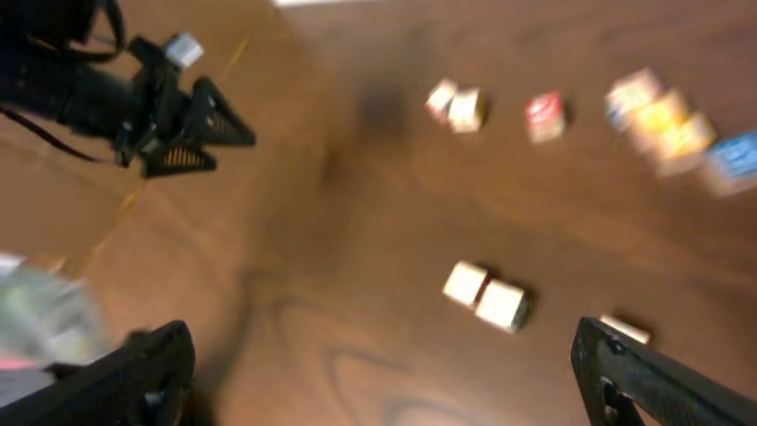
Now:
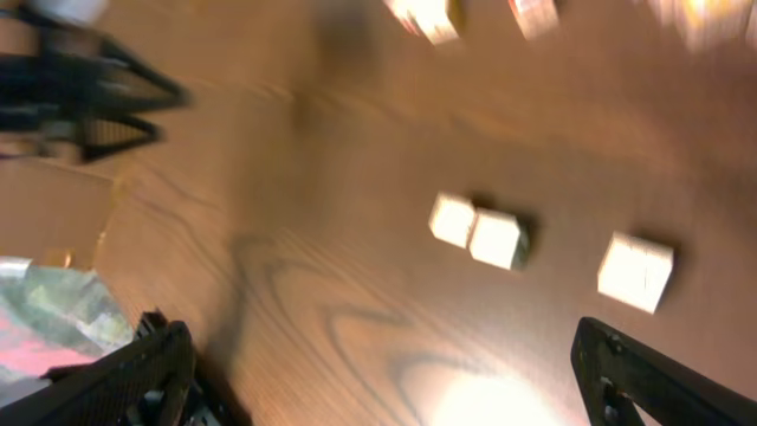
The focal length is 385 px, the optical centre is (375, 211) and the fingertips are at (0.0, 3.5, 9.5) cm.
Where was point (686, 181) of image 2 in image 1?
[657, 277]
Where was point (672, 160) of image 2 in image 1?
[648, 259]
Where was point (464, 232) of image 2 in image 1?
[473, 293]
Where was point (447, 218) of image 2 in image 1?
[460, 279]
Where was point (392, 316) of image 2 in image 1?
[394, 362]
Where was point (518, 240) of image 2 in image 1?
[520, 306]
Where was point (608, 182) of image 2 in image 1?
[597, 269]
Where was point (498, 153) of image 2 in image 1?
[506, 232]
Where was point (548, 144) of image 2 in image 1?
[548, 232]
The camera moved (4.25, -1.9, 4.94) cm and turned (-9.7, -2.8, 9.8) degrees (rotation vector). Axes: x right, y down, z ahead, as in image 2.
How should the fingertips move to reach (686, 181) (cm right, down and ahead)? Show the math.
Same point in image 1: (657, 277)
Lens distortion: small
With the camera's turn undone = (657, 277) rotated by (9.7, 2.8, -9.8) degrees = (688, 161)
Parallax in y = 161 - 181 = -20 px
Pixels from centre = 161 - 211 = -50 px
Depth = (focal length · move down - pixels from centre · move ahead) / parallax = (385 · (-1.9) - (-50) · 4.94) / (-20) = (-731.5 - (-247)) / (-20) = -484.5 / (-20) = 24.2 cm
Right of the camera ≈ 19.9 cm
Down from the camera ≈ -1.9 cm
From the fingertips = (right, down, depth) - fingertips = (19.9, -1.9, 24.2) - (0.0, 3.5, 9.5) = (19.9, -5.4, 14.7) cm
Between the fingers? no
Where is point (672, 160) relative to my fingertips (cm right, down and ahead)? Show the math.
Same point in image 1: (648, 259)
Lens distortion: small
With the camera's turn undone = (648, 259) rotated by (9.7, 2.8, -9.8) degrees = (677, 144)
Parallax in y = 144 - 160 = -16 px
Pixels from centre = 144 - 211 = -67 px
Depth = (focal length · move down - pixels from centre · move ahead) / parallax = (385 · (-1.9) - (-67) · 4.94) / (-16) = (-731.5 - (-330.98)) / (-16) = -400.52 / (-16) = 25.0 cm
Right of the camera ≈ 19.6 cm
Down from the camera ≈ -3.4 cm
From the fingertips = (right, down, depth) - fingertips = (19.6, -3.4, 25.0) - (0.0, 3.5, 9.5) = (19.6, -6.9, 15.5) cm
Between the fingers? no
